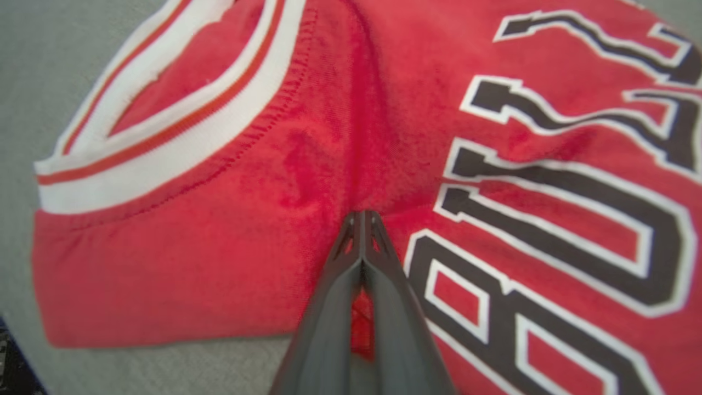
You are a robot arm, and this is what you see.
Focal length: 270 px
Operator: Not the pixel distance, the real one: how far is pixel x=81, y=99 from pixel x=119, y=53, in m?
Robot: 0.030 m or so.
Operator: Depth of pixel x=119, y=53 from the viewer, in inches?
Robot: About 5.2 in from the camera.
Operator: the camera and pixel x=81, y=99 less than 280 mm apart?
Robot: yes
